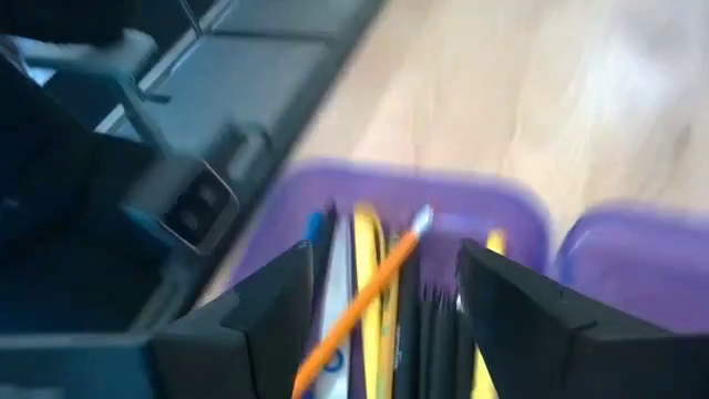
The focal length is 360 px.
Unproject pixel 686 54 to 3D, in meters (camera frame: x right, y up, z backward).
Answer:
(0.220, 0.096, -0.235)

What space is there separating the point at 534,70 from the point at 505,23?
0.063 m

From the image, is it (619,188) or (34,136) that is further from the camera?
(34,136)

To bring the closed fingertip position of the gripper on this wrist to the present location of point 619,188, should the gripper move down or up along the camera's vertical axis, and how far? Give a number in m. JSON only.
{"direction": "up", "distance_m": 0.024}

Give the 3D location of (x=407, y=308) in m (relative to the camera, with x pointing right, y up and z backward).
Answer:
(0.026, -0.054, -0.177)

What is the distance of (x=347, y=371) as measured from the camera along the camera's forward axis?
0.547 feet

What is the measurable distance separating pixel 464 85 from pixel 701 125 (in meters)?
0.139

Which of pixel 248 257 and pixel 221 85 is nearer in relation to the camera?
pixel 248 257

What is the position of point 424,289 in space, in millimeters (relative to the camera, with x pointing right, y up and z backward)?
(37, -46, -184)

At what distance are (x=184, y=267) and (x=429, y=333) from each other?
0.483 ft

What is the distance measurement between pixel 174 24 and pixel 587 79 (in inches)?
80.71

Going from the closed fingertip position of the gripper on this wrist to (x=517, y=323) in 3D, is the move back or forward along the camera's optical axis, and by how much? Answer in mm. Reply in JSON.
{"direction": "back", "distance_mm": 35}

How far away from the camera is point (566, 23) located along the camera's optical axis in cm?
27.7

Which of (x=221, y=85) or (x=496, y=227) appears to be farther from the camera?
(x=221, y=85)

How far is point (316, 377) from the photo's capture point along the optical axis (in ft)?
0.555

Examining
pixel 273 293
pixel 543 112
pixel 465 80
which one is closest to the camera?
pixel 273 293

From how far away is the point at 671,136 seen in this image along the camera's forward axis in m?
0.205

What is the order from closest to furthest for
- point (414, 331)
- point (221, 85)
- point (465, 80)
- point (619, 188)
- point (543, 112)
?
point (414, 331)
point (619, 188)
point (543, 112)
point (465, 80)
point (221, 85)

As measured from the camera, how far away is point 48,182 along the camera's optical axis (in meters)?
0.538

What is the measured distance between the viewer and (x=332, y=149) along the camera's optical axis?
254 mm

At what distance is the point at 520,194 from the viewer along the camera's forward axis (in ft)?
0.673

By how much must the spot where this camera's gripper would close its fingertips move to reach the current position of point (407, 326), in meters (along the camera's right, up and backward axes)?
(0.015, -0.042, -0.063)

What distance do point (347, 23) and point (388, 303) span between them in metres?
0.265

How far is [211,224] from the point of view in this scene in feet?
0.688

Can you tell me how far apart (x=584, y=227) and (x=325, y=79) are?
219 millimetres

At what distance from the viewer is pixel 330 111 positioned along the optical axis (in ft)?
0.912

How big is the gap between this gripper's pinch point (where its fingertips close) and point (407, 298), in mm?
80
